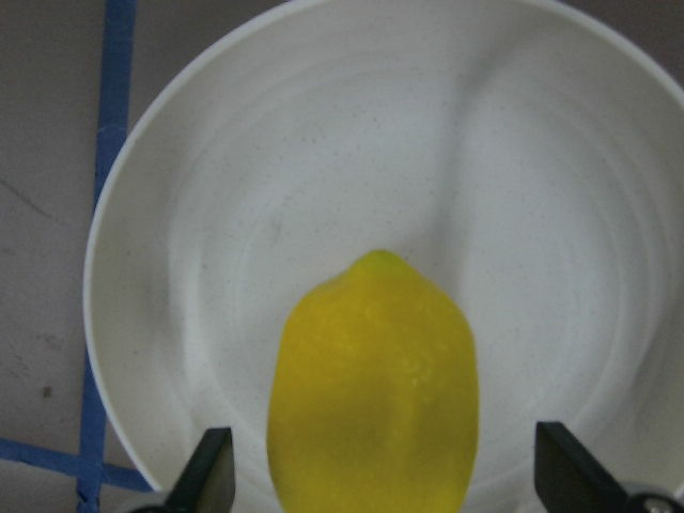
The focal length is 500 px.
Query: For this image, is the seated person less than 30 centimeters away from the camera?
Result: I don't see any seated person in this image.
Query: Between the point at <577, 182> and the point at <384, 89>, what's the distance?
Result: approx. 6.6 centimeters
Query: Any lemon in view?
Result: yes
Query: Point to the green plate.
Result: I don't see any green plate in this image.
